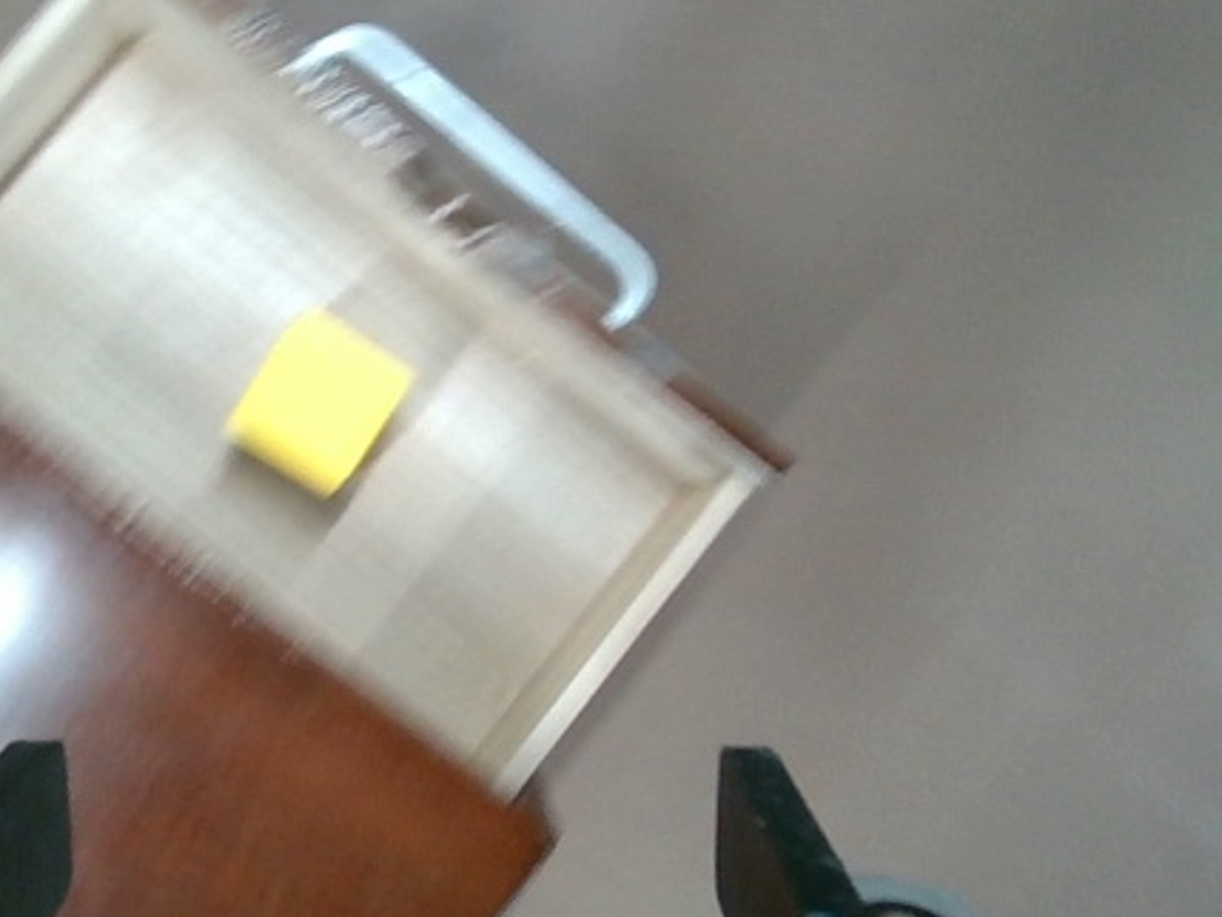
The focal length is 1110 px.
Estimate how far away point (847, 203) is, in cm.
60.0
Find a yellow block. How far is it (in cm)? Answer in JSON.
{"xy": [329, 388], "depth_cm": 45.2}
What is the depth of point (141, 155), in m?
0.465
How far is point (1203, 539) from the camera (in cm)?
61.4
